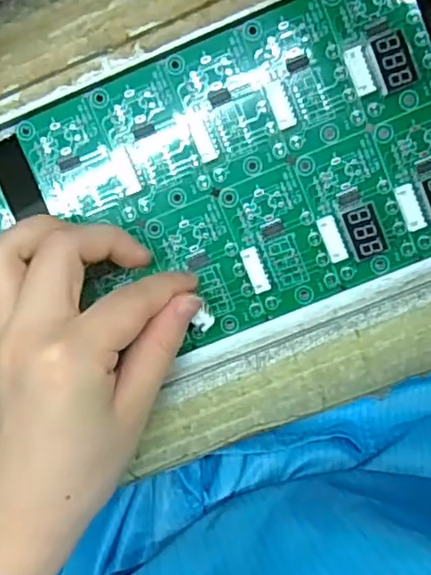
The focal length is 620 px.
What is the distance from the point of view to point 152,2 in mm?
266

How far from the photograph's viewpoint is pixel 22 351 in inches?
9.31

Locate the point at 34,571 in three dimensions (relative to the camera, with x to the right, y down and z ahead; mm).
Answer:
(-71, 111, 244)

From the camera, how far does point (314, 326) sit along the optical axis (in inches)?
11.13

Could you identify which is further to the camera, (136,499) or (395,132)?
(136,499)

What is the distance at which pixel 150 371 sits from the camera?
259 mm

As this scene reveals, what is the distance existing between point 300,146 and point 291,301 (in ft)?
0.232

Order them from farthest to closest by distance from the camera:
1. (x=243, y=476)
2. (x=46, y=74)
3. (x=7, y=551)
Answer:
(x=243, y=476), (x=46, y=74), (x=7, y=551)

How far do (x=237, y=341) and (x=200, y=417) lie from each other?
3.9 cm

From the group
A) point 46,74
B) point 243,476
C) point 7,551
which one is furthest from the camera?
point 243,476

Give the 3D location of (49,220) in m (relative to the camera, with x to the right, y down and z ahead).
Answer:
(-0.069, -0.028, 0.260)

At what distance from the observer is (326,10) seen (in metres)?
0.272

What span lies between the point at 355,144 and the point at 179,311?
0.356 ft

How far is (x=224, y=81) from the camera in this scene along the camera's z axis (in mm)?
278

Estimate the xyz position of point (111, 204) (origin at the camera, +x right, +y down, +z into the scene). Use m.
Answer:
(-0.048, -0.038, 0.288)

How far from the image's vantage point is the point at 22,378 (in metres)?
0.234

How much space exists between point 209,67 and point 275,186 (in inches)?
2.34

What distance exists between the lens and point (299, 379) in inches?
11.14

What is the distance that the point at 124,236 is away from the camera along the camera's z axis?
0.878 ft

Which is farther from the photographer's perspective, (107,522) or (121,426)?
(107,522)

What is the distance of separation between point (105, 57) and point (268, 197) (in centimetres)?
9.4

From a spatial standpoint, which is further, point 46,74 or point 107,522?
point 107,522

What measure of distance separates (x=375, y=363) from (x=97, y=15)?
0.637 feet
